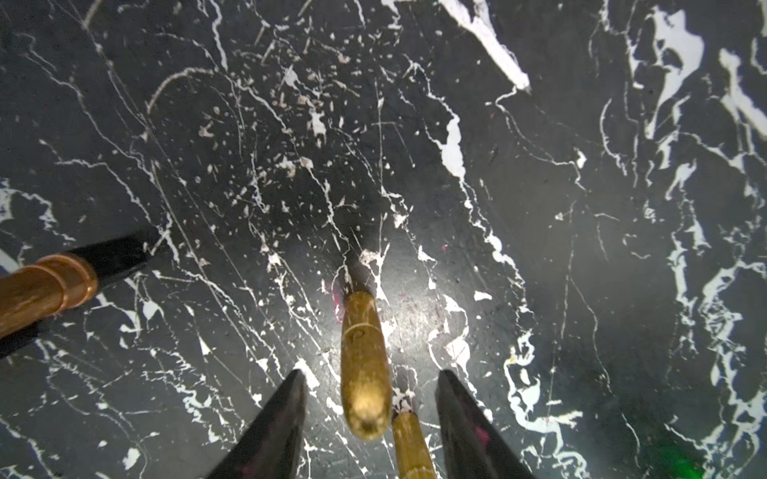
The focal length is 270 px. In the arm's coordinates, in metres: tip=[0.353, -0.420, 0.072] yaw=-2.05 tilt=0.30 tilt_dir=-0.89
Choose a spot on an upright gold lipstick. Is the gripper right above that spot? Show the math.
Upright gold lipstick: at (360, 339)
Spot straight below the gripper: (375, 385)
Error right in the image ~ -0.004 m
Error up in the image ~ 0.008 m
Image right, in the arm's axes = (cos(yaw), sin(yaw)) = (cos(-2.05), sin(-2.05)) = (-0.461, -0.887)
Image up, in the arm's axes = (-sin(yaw), cos(yaw)) = (0.887, -0.461)
Move = error right * image right + error up * image up = -0.004 * (-0.461, -0.887) + 0.008 * (0.887, -0.461) = (0.009, 0.000) m
Target = tip + move = (0.353, -0.420) + (0.009, 0.000) = (0.362, -0.420) m
Distance to move = sqrt(0.009**2 + 0.000**2) = 0.009 m
Lined up (within 0.02 m)? 0.009 < 0.02, so yes
